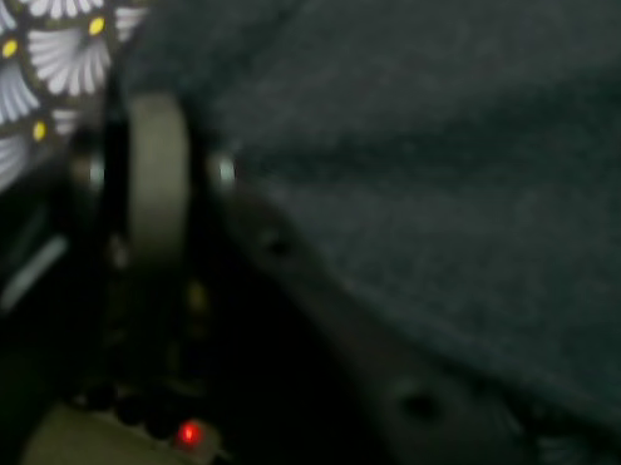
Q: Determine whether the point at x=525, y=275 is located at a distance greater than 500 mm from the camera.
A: No
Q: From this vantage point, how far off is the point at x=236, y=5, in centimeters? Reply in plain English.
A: The point at x=236, y=5 sits 20.6 cm from the camera.
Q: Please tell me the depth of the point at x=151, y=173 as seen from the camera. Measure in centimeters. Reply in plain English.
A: The depth of the point at x=151, y=173 is 9.9 cm.
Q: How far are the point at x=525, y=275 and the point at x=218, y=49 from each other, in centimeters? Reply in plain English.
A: The point at x=525, y=275 and the point at x=218, y=49 are 11.3 cm apart.
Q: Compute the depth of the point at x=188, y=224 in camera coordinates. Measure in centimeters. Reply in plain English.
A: The depth of the point at x=188, y=224 is 10.1 cm.
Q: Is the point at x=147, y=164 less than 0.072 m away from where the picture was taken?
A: No
